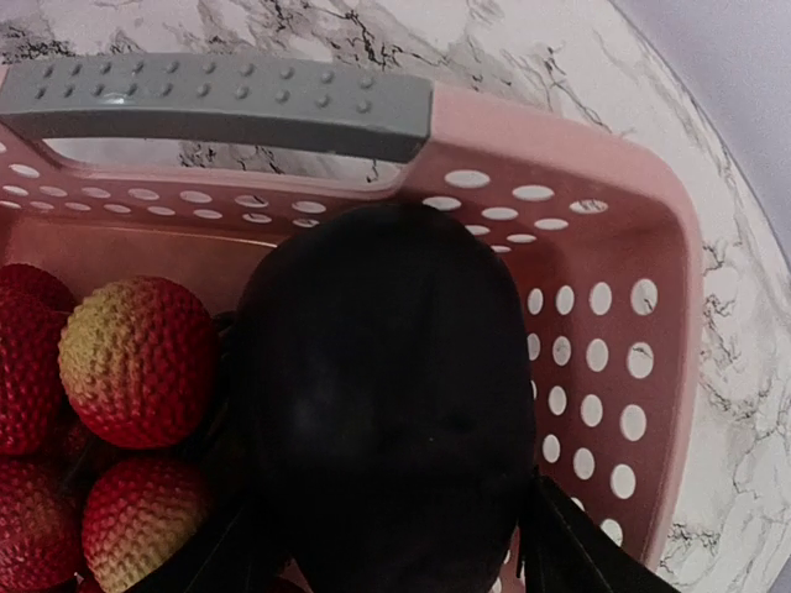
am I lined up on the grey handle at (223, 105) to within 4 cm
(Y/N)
N
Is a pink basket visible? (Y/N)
Y
